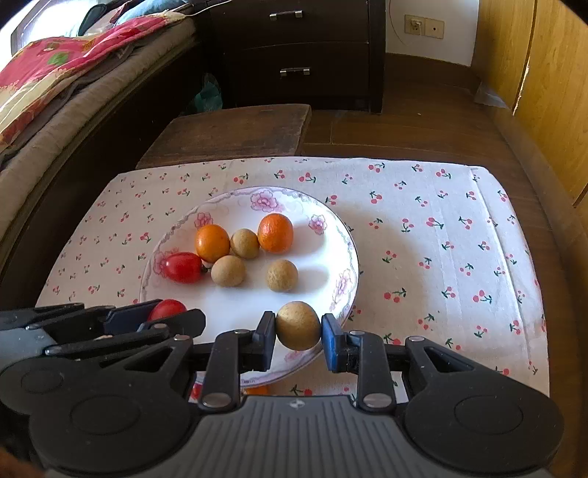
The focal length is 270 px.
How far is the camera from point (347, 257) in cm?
20.6

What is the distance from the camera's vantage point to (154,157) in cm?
39.2

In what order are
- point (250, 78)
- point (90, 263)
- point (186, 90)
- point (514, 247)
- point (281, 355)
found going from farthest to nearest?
1. point (250, 78)
2. point (186, 90)
3. point (90, 263)
4. point (514, 247)
5. point (281, 355)

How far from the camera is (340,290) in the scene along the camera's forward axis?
0.201m

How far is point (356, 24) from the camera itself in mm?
552

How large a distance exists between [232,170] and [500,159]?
0.827 meters

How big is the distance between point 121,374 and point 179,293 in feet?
0.602

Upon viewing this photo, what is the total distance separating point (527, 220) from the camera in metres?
0.531

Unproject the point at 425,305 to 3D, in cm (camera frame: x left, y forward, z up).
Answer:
(-10.5, 20.4, -4.1)

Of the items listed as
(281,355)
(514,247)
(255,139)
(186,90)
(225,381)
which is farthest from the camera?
(186,90)

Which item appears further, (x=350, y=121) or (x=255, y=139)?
(x=350, y=121)

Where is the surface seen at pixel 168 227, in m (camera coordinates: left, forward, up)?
(0.151, 0.297, 0.033)

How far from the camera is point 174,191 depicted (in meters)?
0.332

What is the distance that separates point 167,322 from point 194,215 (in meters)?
0.140

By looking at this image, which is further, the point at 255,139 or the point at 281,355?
the point at 255,139

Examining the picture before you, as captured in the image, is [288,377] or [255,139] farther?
[255,139]

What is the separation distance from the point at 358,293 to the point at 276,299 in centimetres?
6.8

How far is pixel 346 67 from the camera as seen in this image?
681 millimetres

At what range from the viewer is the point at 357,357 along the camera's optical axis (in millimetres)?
95

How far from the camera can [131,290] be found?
0.824ft

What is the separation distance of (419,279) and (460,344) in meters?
0.067

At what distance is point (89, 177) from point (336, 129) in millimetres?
687

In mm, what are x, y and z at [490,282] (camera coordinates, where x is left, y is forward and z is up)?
(-175, 202, -24)
